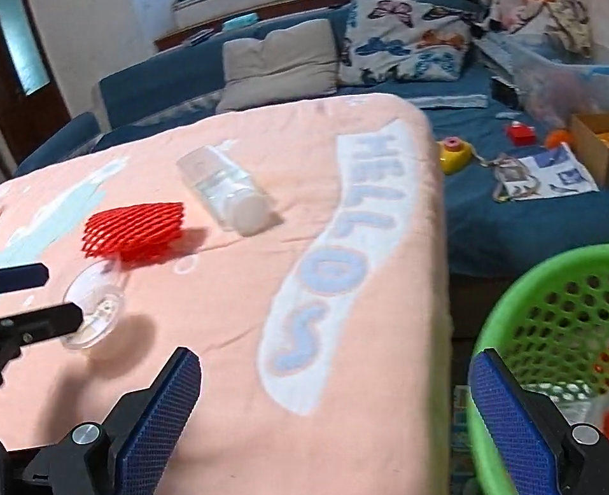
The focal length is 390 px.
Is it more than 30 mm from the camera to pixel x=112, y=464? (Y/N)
Y
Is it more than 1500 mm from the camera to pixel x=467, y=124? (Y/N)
N
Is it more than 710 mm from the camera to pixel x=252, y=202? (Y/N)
N
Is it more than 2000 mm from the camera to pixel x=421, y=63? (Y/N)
N
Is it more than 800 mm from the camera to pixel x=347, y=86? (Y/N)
Y
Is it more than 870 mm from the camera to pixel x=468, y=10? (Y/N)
Y
